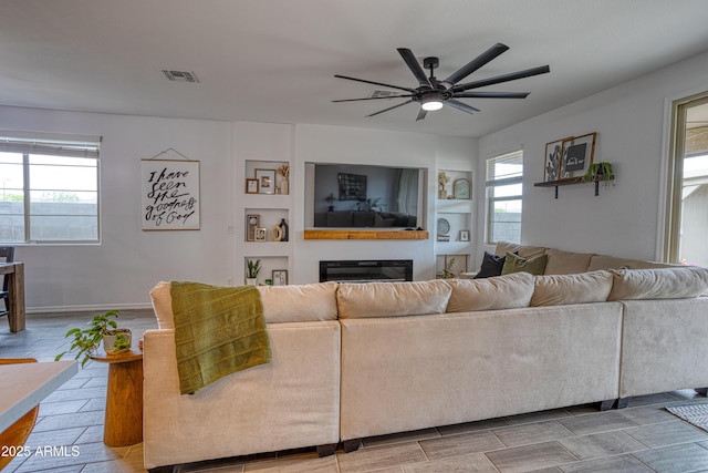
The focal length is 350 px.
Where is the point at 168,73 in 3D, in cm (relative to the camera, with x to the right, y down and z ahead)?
(-173, -152, 323)

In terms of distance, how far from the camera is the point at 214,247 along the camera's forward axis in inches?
194

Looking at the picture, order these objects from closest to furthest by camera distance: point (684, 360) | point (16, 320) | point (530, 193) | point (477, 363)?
point (477, 363), point (684, 360), point (16, 320), point (530, 193)

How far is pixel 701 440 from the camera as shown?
6.43ft

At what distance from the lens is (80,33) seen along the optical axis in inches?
99.7

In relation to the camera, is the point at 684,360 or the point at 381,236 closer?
the point at 684,360

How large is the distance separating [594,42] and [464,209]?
10.9 feet

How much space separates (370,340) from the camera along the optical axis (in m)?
1.83

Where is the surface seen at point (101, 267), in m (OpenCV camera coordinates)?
(-3.36, 0.41, 4.61)

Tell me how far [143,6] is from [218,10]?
1.51 ft

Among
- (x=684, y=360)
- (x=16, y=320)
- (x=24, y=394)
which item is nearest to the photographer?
(x=24, y=394)

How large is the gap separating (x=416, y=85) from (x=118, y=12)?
2496mm

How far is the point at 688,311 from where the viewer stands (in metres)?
2.32

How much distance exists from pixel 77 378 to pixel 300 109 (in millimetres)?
3394

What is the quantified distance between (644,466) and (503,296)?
104 centimetres

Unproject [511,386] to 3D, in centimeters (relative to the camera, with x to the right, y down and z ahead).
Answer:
(93, 89, 206)

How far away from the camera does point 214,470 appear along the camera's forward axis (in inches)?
67.6

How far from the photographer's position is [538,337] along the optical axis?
208cm

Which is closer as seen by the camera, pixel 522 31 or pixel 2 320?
pixel 522 31

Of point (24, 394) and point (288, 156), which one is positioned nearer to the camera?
point (24, 394)

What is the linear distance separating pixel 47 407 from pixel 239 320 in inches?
67.6

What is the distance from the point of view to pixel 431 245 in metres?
5.49

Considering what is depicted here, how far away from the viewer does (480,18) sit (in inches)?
90.4
